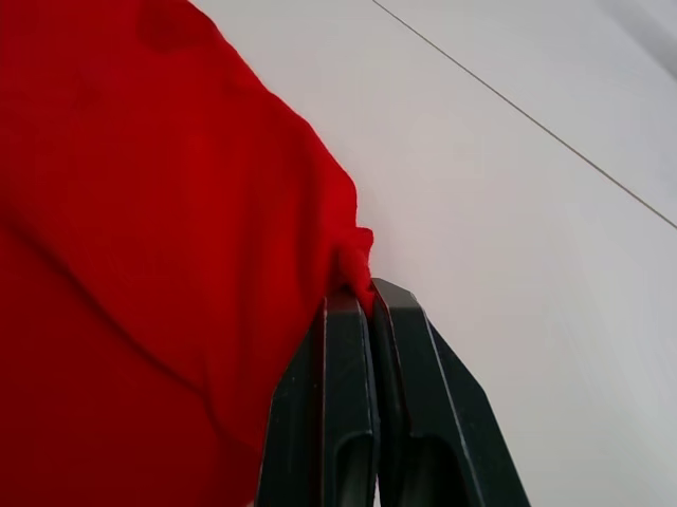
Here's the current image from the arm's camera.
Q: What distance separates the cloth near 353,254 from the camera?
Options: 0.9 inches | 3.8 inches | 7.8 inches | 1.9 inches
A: 3.8 inches
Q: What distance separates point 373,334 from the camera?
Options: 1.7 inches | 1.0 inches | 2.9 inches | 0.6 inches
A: 2.9 inches
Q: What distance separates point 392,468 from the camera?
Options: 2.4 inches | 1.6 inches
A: 2.4 inches
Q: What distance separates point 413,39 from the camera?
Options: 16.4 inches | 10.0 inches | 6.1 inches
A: 10.0 inches
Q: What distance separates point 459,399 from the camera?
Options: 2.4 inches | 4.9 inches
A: 2.4 inches
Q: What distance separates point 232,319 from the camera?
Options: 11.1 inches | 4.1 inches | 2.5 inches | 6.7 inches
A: 4.1 inches
